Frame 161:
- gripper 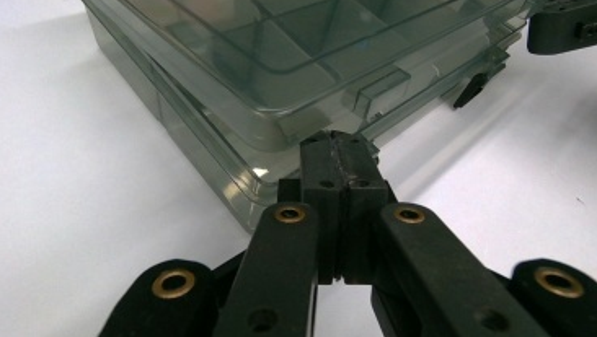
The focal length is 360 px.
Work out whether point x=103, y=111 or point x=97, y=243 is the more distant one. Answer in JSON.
{"result": "point x=103, y=111"}
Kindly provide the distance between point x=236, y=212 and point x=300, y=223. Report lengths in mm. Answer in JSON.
{"result_mm": 71}
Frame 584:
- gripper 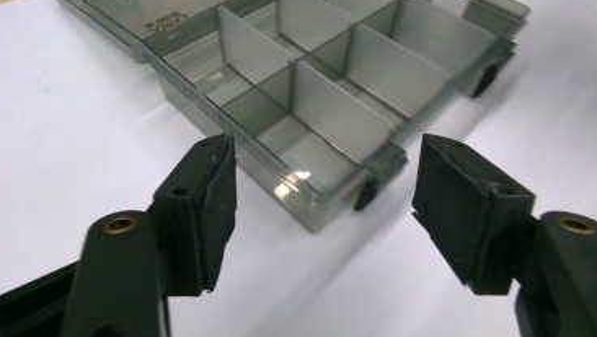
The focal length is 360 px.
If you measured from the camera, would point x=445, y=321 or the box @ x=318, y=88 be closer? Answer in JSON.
{"result": "point x=445, y=321"}
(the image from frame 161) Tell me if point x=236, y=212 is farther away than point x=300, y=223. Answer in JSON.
{"result": true}
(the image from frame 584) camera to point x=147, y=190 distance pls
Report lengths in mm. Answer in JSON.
{"result_mm": 180}
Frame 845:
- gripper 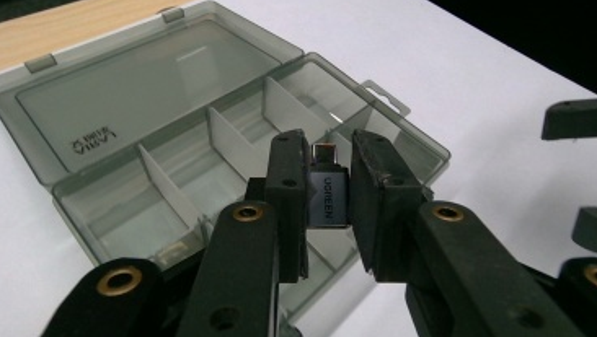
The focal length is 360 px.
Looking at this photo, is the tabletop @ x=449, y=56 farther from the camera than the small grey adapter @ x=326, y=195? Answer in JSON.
{"result": true}
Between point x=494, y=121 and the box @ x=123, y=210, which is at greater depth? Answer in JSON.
{"result": "point x=494, y=121"}
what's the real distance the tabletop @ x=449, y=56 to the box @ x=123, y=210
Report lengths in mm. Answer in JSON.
{"result_mm": 334}
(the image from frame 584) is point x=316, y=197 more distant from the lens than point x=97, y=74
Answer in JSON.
{"result": false}
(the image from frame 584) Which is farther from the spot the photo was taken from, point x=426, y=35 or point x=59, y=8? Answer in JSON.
{"result": "point x=59, y=8"}
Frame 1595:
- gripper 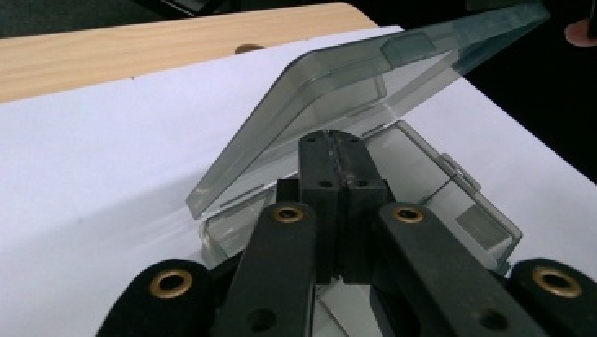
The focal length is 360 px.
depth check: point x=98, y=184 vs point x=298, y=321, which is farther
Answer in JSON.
{"result": "point x=98, y=184"}
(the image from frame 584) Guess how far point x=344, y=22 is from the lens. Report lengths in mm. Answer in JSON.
{"result_mm": 204}
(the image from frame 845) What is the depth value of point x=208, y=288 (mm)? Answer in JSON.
{"result_mm": 53}
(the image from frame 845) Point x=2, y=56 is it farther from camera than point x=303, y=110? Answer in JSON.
{"result": true}
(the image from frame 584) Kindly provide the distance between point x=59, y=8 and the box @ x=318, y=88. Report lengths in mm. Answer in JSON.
{"result_mm": 221}
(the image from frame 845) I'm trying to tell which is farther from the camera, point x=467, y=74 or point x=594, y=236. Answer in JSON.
{"result": "point x=467, y=74"}
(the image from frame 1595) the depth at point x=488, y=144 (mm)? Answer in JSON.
{"result_mm": 402}
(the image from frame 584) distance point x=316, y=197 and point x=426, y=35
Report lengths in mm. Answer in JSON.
{"result_mm": 149}
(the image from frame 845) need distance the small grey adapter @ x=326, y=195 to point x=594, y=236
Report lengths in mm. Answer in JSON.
{"result_mm": 132}
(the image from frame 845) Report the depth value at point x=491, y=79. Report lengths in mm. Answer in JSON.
{"result_mm": 351}
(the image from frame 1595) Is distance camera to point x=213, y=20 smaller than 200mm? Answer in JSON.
{"result": false}
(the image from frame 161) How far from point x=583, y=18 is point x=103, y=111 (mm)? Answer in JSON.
{"result_mm": 228}
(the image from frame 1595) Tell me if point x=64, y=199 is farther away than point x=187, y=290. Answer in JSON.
{"result": true}
